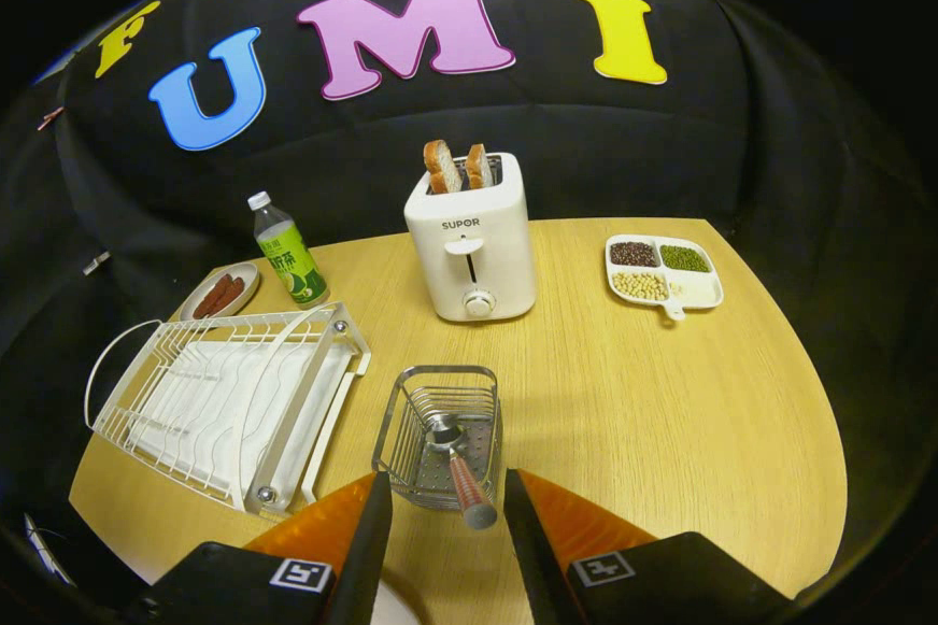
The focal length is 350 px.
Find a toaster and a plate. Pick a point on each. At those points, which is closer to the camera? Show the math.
Toaster: at (470, 226), depth ≈ 30.3 cm
Plate: at (241, 271), depth ≈ 63.0 cm
Depths: 30.3 < 63.0
Answer: toaster
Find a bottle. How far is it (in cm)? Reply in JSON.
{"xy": [274, 226], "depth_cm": 39.9}
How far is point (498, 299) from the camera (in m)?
0.363
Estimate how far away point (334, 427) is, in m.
0.330
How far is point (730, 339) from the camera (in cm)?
29.8
